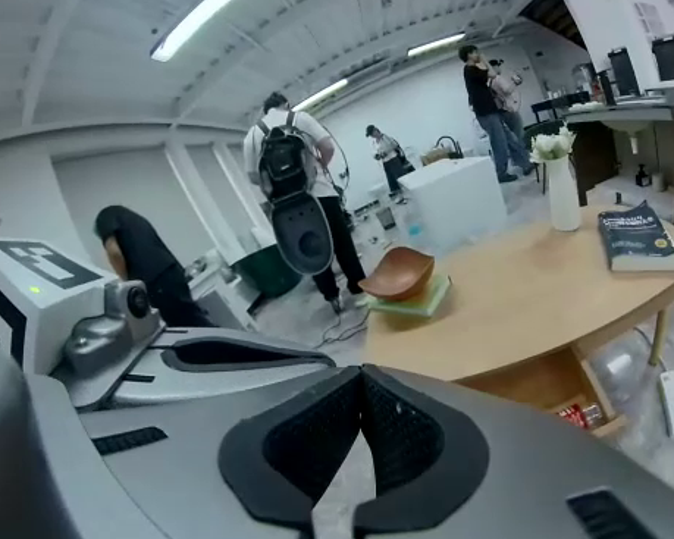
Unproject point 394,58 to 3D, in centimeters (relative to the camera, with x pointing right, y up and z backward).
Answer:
(100.0, 404.6, -314.5)

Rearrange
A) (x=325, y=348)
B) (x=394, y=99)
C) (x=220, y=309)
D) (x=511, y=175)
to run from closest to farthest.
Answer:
(x=325, y=348) < (x=220, y=309) < (x=511, y=175) < (x=394, y=99)

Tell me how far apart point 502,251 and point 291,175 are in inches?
40.60

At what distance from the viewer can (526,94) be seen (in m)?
2.569

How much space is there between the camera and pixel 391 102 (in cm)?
380.9

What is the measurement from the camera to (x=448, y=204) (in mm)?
1625

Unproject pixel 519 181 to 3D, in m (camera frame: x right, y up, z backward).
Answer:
(2.264, 1.105, -2.134)

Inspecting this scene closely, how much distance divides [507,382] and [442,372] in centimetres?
15.3

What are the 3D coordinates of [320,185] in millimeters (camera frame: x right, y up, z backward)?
(-100, 492, -1258)

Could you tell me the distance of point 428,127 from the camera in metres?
3.857

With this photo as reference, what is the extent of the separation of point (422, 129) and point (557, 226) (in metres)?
4.510

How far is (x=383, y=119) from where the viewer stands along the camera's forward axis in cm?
399.1

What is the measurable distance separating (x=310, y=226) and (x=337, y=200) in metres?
0.281

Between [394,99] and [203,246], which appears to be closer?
[203,246]

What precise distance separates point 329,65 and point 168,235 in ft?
11.765

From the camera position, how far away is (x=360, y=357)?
3.847ft

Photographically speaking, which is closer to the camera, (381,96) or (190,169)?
(190,169)

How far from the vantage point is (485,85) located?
1.931 meters

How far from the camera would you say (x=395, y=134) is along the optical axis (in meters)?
4.069

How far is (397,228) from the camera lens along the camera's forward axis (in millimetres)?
2889

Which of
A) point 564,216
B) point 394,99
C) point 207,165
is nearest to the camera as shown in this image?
point 564,216

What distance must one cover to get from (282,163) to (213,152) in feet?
10.132

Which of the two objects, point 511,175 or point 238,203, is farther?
point 238,203
